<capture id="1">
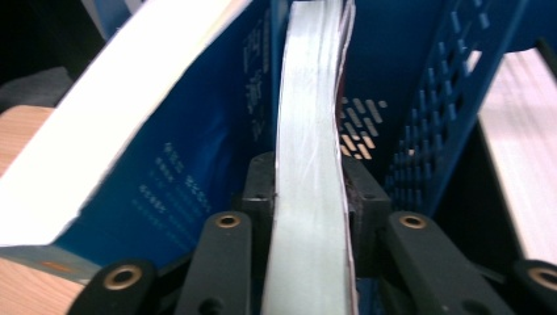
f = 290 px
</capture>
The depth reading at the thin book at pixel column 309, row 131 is 0.092 metres.
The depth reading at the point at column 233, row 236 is 0.066 metres.
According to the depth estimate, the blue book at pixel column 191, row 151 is 0.127 metres from the camera.
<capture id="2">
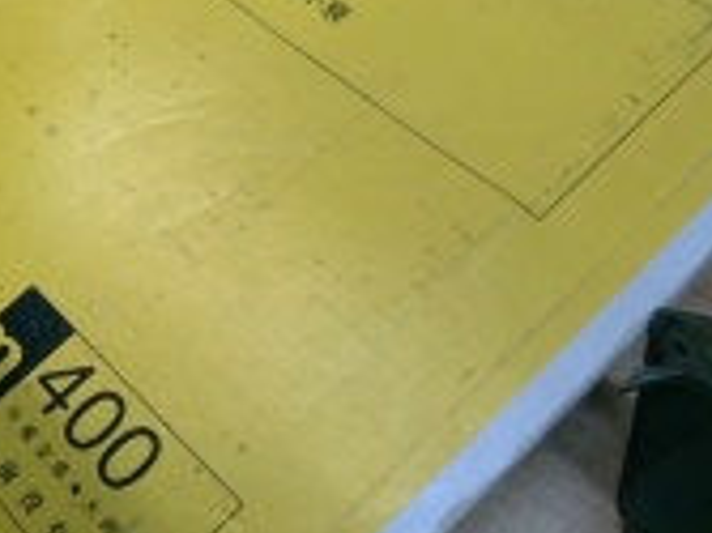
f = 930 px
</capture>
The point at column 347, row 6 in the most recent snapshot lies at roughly 0.108 metres from the camera.
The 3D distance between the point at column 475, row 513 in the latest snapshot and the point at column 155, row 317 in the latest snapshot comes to 0.042 metres.
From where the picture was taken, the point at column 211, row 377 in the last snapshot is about 0.091 metres away.
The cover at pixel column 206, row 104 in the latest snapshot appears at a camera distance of 0.104 metres.
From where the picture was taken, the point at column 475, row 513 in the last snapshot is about 0.106 metres away.
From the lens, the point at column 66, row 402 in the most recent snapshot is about 0.089 metres away.
